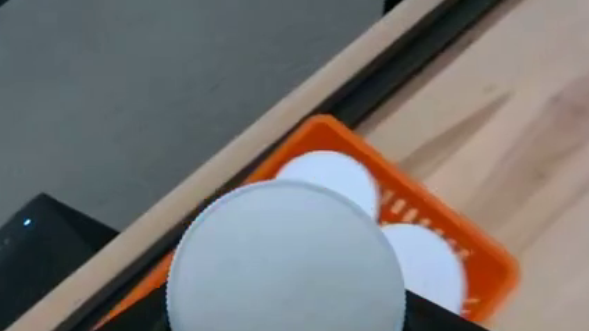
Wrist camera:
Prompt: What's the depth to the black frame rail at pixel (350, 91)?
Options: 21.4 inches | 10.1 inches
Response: 10.1 inches

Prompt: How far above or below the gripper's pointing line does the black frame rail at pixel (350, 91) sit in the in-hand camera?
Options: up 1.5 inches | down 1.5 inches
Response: up 1.5 inches

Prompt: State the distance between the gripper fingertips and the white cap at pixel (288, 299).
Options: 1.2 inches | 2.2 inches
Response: 1.2 inches

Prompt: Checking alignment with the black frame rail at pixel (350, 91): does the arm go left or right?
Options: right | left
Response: right

